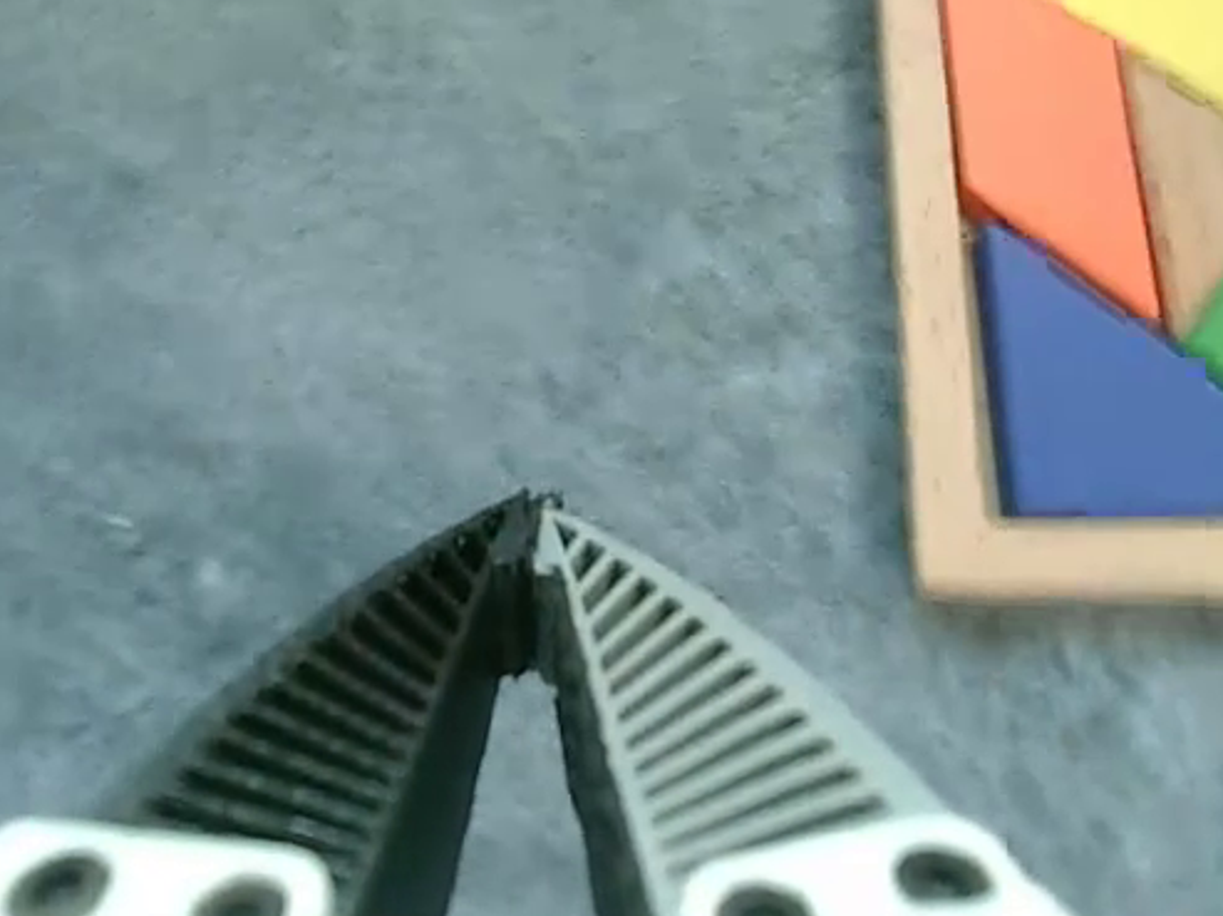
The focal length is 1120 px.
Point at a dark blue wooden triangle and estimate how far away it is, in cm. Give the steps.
Position in the image: (1112, 425)
Edge pixels: (1069, 515), (1183, 355)
Size in pixels = √((1183 - 1069)² + (515 - 355)²) = 196 px
Physical size ≈ 2.9 cm
Distance = focal length · physical size / size in pixels = 1120 · 2.9 / 196 = 16.6 cm
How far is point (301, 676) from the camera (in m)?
0.097
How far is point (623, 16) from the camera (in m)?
0.205
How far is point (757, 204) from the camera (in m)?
0.189
